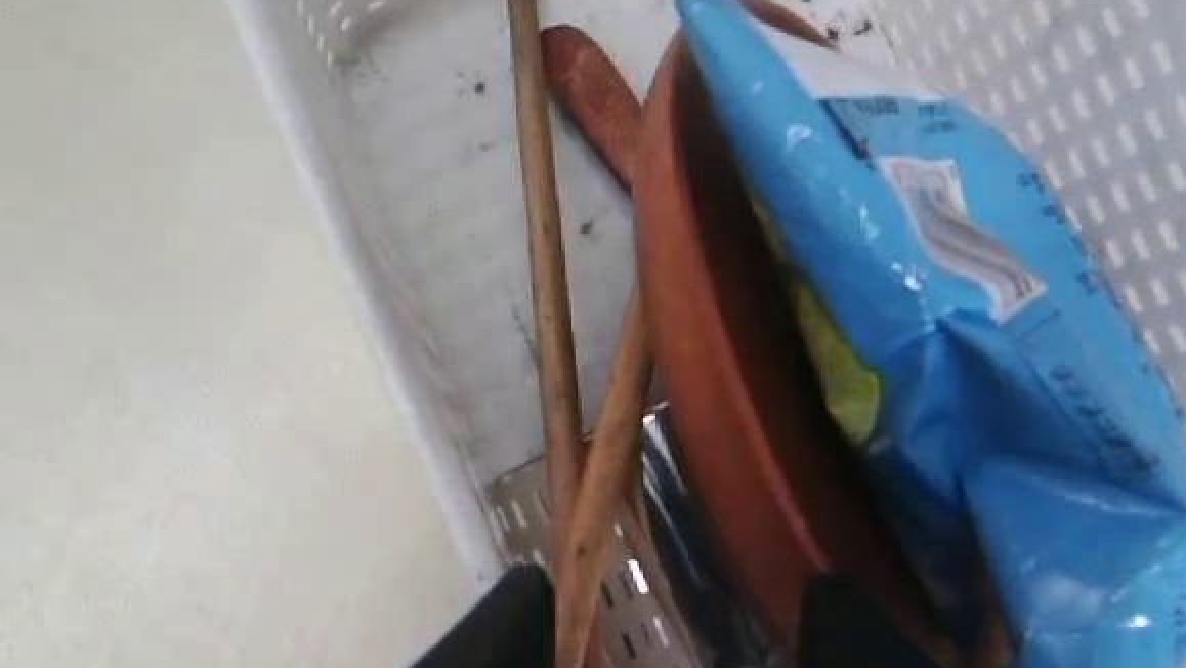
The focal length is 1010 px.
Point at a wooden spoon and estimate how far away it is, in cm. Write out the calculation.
Location: (593, 80)
Endpoints: (570, 123), (625, 81)
Apparent span = √((625 − 570)² + (123 − 81)²) = 69 px
Real span ≈ 1.6 cm
Distance from the camera = focal length × real span ÷ apparent span = 1010 × 1.6 ÷ 69 = 23.4 cm
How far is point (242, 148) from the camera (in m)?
0.221
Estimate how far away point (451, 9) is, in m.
0.231
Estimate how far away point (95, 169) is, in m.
0.216
